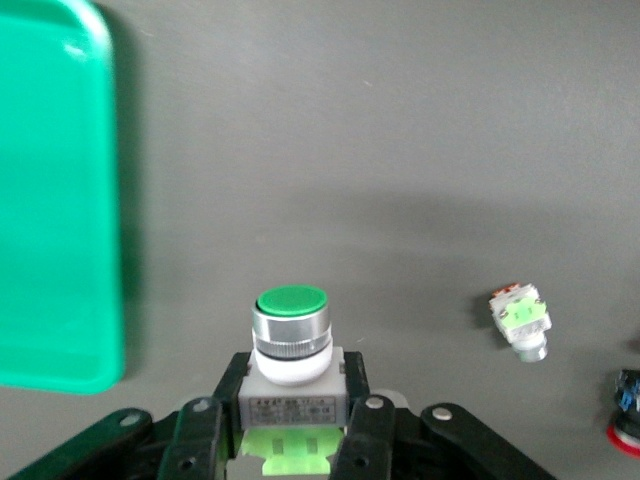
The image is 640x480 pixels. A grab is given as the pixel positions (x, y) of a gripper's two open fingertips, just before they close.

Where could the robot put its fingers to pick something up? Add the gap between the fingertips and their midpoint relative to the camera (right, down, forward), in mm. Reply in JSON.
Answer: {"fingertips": [[485, 332], [550, 306]], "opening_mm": 60, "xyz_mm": [174, 67, 344]}

